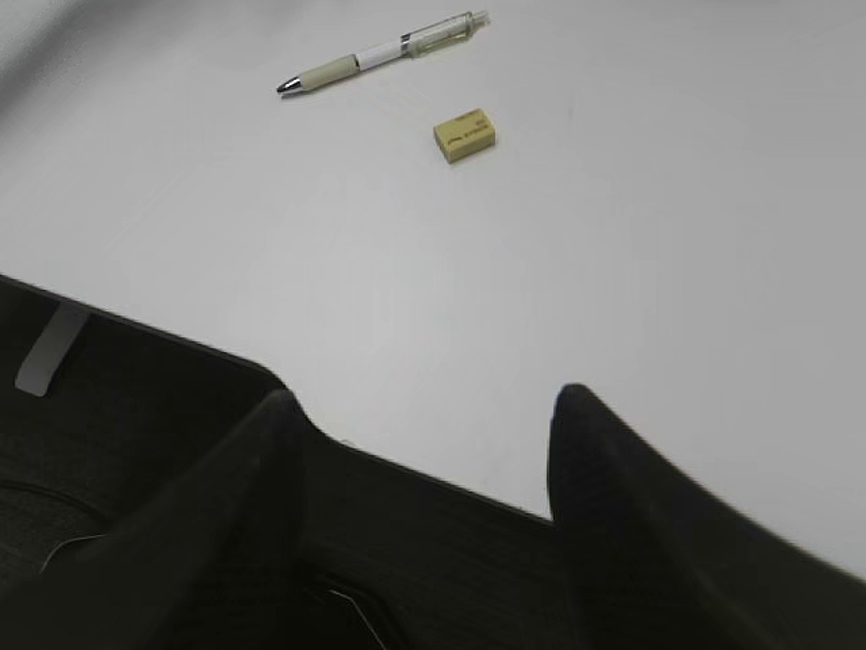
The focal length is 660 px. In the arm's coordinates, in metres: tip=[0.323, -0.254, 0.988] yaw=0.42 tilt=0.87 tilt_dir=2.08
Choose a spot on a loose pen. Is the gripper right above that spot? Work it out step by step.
Loose pen: pixel (382, 53)
Spot straight below the gripper: (483, 588)
Error right in the image ≈ -0.045 m
Error up in the image ≈ 0.295 m
Image right, in the arm's axes = (cos(yaw), sin(yaw)) = (cos(0.42), sin(0.42)) = (0.913, 0.408)
Image up, in the arm's axes = (-sin(yaw), cos(yaw)) = (-0.408, 0.913)
Move = error right × image right + error up × image up = -0.045 × (0.913, 0.408) + 0.295 × (-0.408, 0.913) = (-0.161, 0.251) m
Goal = tip + move = (0.323, -0.254) + (-0.161, 0.251) = (0.162, -0.003) m
Distance to move = √((-0.161)² + 0.251²) = 0.298 m
Lined up (within 0.02 m)? 0.298 ≥ 0.02, so no
